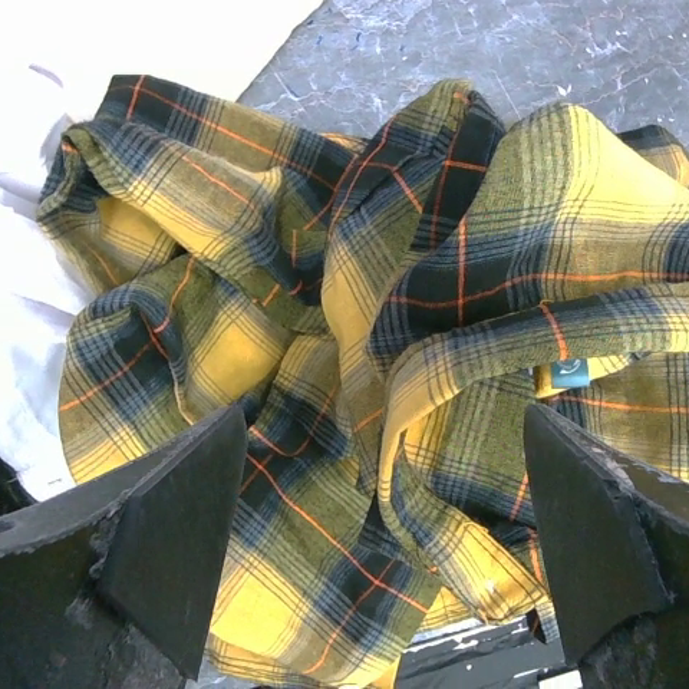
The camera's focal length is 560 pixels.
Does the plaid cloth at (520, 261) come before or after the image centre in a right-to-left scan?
Before.

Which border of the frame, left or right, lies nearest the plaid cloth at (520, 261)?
Right.

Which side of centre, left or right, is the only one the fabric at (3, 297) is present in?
Left.

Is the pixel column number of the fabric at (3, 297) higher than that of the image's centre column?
No.

